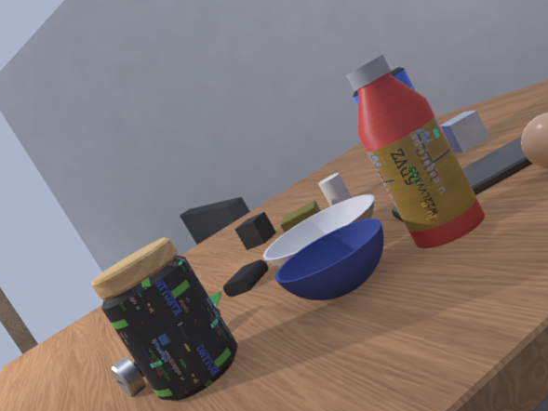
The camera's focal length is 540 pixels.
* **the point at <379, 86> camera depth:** 387 mm.
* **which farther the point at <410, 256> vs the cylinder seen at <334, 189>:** The cylinder seen at <334, 189>.
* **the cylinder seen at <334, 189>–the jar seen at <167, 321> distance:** 365 mm.
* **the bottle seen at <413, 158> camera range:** 382 mm.
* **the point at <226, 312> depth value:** 529 mm.
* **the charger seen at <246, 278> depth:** 555 mm.
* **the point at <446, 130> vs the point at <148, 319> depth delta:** 274 mm.
